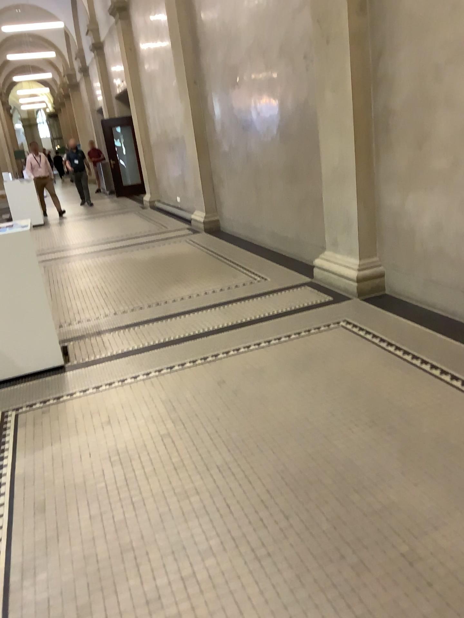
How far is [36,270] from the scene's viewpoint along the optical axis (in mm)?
3438

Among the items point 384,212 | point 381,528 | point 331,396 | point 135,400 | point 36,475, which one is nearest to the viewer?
point 381,528

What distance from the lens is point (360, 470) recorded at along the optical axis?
2197 mm

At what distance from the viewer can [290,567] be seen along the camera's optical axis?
5.78 ft

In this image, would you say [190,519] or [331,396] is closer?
[190,519]

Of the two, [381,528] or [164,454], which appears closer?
[381,528]

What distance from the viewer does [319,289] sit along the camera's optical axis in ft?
15.5

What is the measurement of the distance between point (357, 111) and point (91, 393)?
282 cm

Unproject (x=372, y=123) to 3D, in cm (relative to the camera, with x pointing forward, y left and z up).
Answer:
(396, -107, 142)

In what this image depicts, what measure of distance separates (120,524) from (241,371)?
4.51 feet

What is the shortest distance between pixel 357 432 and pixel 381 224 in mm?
2230

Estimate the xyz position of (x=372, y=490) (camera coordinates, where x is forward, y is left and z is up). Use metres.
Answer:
(2.08, -0.56, -0.74)

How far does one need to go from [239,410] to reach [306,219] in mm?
2646

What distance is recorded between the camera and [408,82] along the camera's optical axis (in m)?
3.47

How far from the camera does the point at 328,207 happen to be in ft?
14.7

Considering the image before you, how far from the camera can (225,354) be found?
11.7ft

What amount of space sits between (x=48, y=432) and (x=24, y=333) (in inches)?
35.9

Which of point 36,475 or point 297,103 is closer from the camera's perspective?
point 36,475

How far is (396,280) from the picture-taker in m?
4.15

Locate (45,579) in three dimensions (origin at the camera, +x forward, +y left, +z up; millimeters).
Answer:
(1854, 673, -981)

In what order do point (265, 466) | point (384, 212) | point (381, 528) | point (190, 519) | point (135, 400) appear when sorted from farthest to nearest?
point (384, 212), point (135, 400), point (265, 466), point (190, 519), point (381, 528)

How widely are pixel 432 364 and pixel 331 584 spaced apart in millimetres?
1689

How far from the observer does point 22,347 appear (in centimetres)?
350
